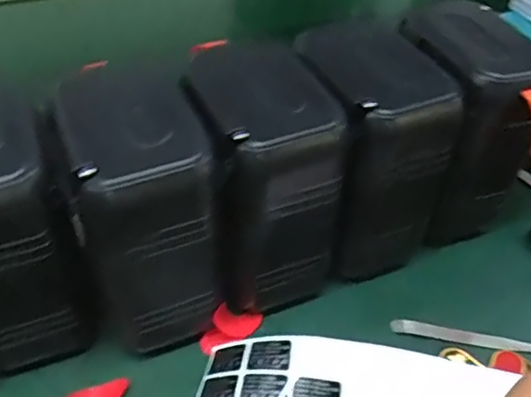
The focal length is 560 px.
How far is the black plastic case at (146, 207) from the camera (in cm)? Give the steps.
Endpoints: (100, 61), (146, 353)
Actual span ≈ 18.3 cm
Span in the image = √((146 − 100)² + (353 − 61)²) = 296 px
Depth = focal length × actual span / span in the image = 560 × 18.3 / 296 = 34.6 cm
